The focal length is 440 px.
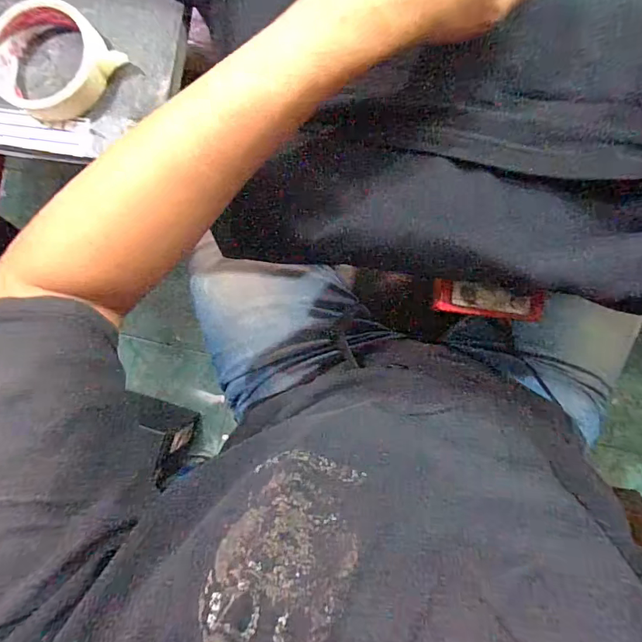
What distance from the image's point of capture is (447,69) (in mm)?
310

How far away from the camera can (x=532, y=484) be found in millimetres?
310

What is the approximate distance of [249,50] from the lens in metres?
0.227

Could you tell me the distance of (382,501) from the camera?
10.27 inches

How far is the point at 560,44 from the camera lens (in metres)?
0.307

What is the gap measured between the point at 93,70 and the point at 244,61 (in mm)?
181

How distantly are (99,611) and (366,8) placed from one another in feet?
0.982

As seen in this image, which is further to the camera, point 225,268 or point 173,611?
point 225,268

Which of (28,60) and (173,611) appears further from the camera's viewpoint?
(28,60)

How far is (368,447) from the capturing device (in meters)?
0.300

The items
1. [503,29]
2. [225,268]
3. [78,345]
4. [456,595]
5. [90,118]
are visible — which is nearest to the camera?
[456,595]

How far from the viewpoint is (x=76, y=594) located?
0.177 meters

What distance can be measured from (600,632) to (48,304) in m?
0.314

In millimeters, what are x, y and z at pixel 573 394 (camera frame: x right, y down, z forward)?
(286, 81, 507)

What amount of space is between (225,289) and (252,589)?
1.350 ft

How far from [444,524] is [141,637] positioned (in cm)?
16.5

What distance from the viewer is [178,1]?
34.1cm

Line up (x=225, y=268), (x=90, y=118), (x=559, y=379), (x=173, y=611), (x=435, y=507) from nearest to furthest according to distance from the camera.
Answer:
1. (x=173, y=611)
2. (x=435, y=507)
3. (x=90, y=118)
4. (x=559, y=379)
5. (x=225, y=268)

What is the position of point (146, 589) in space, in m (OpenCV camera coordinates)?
(-0.072, 0.109, 0.190)

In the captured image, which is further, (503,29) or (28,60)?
(28,60)

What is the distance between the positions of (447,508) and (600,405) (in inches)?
13.64

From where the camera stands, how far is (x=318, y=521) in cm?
23.8

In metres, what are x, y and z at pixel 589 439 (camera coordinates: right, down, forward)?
(0.300, 0.129, 0.502)
